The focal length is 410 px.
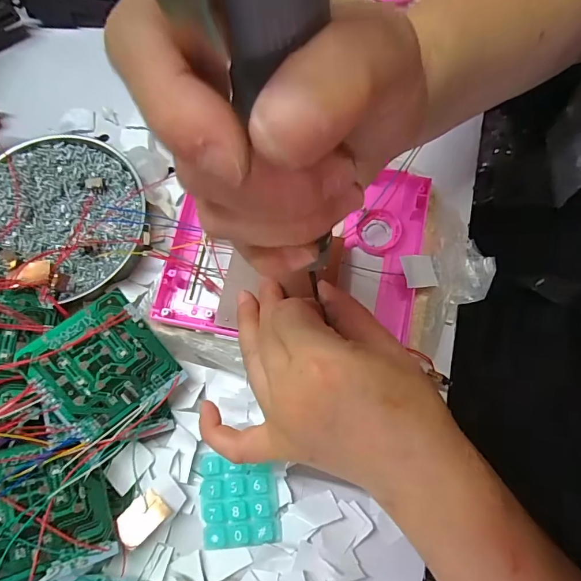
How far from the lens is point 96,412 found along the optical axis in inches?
9.49

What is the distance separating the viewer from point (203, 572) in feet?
0.789

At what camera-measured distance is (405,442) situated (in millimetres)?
181

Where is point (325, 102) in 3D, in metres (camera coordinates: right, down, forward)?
(0.008, -0.041, 0.093)

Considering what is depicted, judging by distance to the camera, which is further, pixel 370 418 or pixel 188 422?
pixel 188 422

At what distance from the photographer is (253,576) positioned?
0.785 feet

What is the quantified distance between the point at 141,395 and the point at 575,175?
786 mm

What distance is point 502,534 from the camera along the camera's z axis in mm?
176

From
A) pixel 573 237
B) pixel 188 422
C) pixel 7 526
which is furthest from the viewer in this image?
pixel 573 237

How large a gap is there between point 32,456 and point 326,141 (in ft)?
0.781

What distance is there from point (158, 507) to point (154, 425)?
0.050m

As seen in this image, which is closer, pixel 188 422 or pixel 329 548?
pixel 329 548

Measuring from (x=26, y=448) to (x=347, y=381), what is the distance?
18.8cm

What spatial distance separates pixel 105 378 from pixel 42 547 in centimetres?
9.3

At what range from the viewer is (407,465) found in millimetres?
182

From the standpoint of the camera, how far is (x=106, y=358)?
24.9cm

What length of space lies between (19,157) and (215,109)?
301mm

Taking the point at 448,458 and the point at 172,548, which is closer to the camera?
the point at 448,458

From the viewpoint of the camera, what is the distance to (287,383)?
189 mm

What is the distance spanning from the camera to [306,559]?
238 millimetres

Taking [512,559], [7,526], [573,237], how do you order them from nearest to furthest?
[512,559] < [7,526] < [573,237]

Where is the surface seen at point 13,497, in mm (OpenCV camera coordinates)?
(-149, 112, 209)

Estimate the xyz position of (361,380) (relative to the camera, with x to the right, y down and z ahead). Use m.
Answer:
(0.032, 0.041, 0.180)
